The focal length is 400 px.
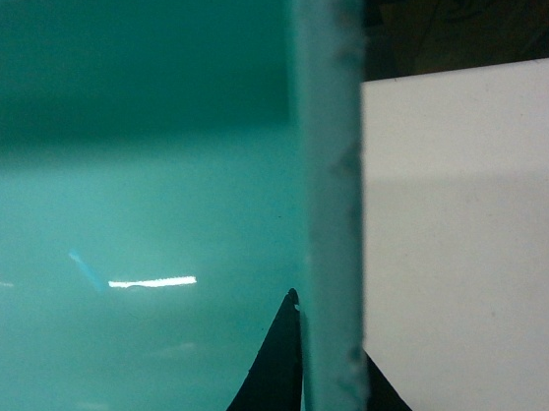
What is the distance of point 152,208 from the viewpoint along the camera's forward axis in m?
0.147

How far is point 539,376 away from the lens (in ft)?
0.815

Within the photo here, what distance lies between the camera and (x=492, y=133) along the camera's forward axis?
0.963 ft

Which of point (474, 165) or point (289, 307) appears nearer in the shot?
point (289, 307)

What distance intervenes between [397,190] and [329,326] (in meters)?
0.206

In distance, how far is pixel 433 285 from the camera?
10.53 inches

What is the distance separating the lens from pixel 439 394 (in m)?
0.247

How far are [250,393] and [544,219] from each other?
288mm

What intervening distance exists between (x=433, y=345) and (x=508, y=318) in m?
0.054

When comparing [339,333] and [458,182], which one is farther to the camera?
[458,182]

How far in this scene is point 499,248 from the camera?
10.79 inches

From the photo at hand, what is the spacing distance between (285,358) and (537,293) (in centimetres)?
25.9

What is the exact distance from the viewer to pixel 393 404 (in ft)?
0.217

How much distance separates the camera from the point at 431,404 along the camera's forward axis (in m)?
0.246

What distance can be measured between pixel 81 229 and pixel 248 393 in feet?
0.376

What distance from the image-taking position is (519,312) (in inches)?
10.28

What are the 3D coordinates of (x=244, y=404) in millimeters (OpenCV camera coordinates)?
(-5, 32, 63)

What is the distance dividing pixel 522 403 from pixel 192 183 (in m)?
0.249

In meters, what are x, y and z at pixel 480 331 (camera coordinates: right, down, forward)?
(0.136, 0.084, 0.258)

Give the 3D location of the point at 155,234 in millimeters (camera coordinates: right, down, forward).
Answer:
(-45, 11, 148)

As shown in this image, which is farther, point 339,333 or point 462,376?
point 462,376
